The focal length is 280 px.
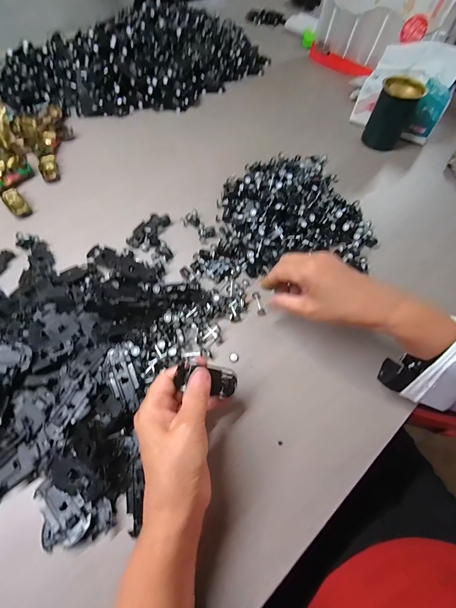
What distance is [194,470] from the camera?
21.7 centimetres

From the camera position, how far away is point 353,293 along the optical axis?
10.69 inches

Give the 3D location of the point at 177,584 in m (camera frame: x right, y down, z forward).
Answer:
(-0.036, 0.199, 0.199)

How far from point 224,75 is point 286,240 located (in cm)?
52.7

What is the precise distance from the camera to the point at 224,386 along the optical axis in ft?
0.953

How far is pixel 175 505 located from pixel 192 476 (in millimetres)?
21

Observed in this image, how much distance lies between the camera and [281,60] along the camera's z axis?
0.743 m

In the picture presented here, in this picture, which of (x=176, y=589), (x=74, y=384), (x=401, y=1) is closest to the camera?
(x=176, y=589)

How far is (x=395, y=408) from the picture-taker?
321 millimetres

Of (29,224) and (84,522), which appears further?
(29,224)

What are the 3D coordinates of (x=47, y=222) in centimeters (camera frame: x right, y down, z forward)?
(-28.6, -12.9, 44.6)

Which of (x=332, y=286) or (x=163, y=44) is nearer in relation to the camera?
(x=332, y=286)

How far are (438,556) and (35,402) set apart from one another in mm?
459

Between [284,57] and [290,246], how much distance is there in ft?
2.184

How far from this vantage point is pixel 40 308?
0.329m

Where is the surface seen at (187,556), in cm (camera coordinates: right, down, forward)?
(-3.0, 18.9, 21.1)

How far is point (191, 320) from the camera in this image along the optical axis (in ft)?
1.169

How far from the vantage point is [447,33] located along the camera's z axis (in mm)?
820

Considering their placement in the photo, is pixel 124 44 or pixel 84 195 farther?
pixel 124 44

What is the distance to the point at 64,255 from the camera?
16.29 inches

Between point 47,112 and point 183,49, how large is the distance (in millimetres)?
325

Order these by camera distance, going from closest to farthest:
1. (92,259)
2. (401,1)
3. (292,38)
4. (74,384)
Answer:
(74,384), (92,259), (401,1), (292,38)

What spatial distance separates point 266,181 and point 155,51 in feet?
1.388
